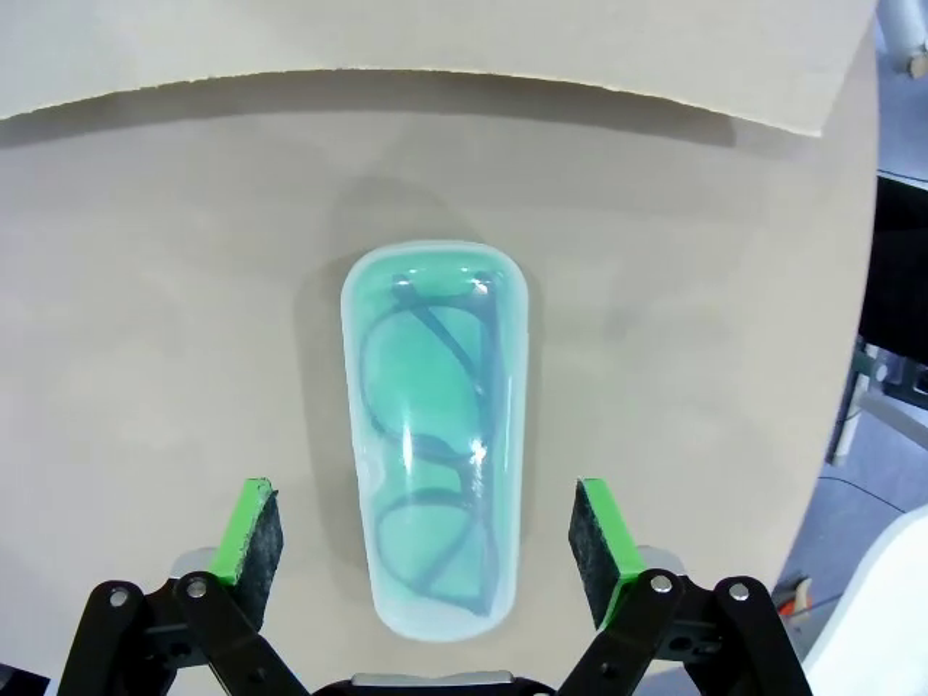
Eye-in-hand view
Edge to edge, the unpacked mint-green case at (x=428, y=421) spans 6.7 cm.
